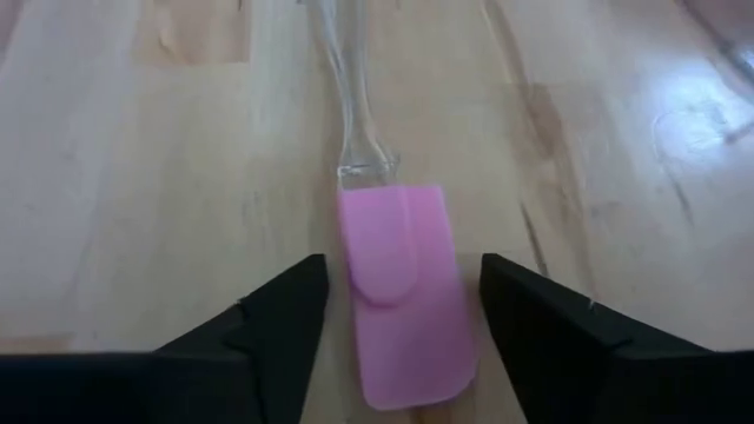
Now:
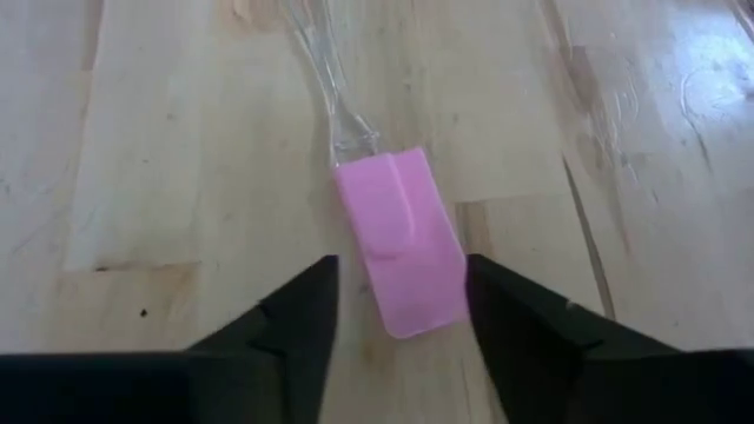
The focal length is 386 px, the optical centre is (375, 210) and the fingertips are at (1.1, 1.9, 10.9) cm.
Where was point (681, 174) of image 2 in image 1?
[658, 225]
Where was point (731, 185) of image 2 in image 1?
[713, 236]
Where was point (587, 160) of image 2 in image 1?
[550, 210]
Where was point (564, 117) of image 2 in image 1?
[524, 161]
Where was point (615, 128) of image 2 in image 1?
[583, 174]
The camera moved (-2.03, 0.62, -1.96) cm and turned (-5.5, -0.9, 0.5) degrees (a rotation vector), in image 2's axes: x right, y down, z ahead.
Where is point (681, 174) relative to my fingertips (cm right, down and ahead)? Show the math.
Same point in image 1: (658, 225)
Lens distortion: small, but there's too little parallax to triangulate reliably
Estimated depth: about 14.3 cm
Right of the camera: about 11.5 cm
Down from the camera: about -1.3 cm
Offset = (right, down, depth) - fingertips = (11.5, -1.3, 14.3) - (1.1, 1.9, 10.9) = (10.4, -3.2, 3.4) cm
Between the fingers? no
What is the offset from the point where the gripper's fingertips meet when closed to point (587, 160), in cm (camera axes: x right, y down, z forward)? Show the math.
Same point in image 1: (550, 210)
Lens distortion: small
With the camera's turn undone = (550, 210) rotated by (5.5, 0.9, -0.5) degrees = (558, 171)
Parallax in x = 558 - 587 = -29 px
Pixels from centre = 558 - 375 = 183 px
Depth = (focal length * move right - pixels from centre * move ahead) / parallax = (386 * (-2.03) - 183 * (-1.96)) / (-29) = (-783.58 - (-358.68)) / (-29) = -424.9 / (-29) = 14.7 cm
Right of the camera = (x - centre x) * depth / focal length = (587 - 375) * 14.7 / 386 = 8.1 cm
Down from the camera = (y - centre y) * depth / focal length = (160 - 210) * 14.7 / 386 = -1.9 cm
Offset = (right, down, depth) - fingertips = (8.1, -1.9, 14.7) - (1.1, 1.9, 10.9) = (7.0, -3.8, 3.8) cm
Between the fingers? no
